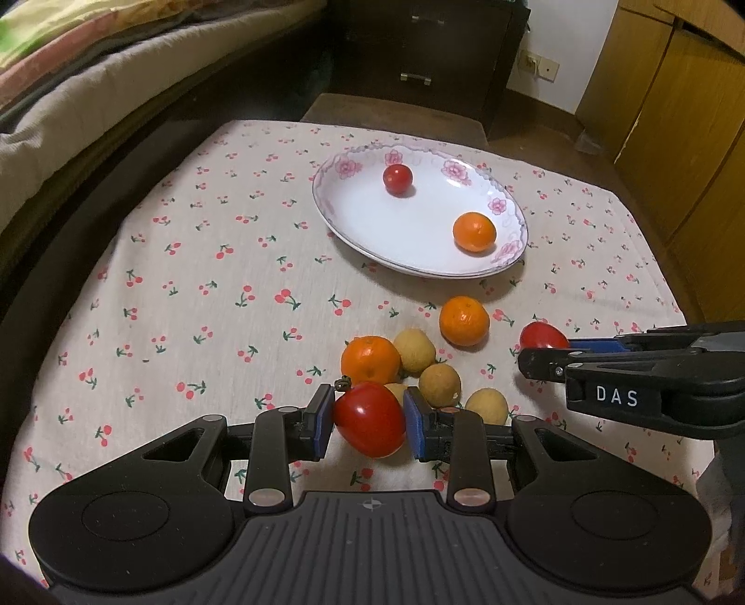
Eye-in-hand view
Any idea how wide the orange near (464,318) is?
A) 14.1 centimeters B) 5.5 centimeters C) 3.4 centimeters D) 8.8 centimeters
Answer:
C) 3.4 centimeters
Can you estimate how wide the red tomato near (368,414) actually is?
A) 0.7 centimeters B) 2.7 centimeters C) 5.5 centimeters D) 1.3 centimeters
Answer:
B) 2.7 centimeters
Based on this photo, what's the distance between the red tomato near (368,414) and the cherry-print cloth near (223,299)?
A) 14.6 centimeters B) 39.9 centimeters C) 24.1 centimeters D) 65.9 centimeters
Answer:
A) 14.6 centimeters
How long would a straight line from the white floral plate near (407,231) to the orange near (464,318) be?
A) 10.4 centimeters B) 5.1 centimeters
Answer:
A) 10.4 centimeters
